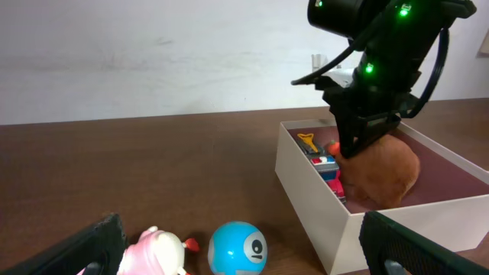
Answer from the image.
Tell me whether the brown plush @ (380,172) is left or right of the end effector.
right

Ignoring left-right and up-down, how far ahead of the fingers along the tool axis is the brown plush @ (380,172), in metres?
approx. 0.202 metres

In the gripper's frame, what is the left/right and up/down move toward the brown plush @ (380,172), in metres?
0.179 metres right and 0.112 metres down

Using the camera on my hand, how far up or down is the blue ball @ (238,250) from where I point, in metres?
0.118 metres down

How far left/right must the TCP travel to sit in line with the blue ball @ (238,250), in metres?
0.005 metres left

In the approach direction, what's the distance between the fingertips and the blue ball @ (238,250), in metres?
approx. 0.086 metres

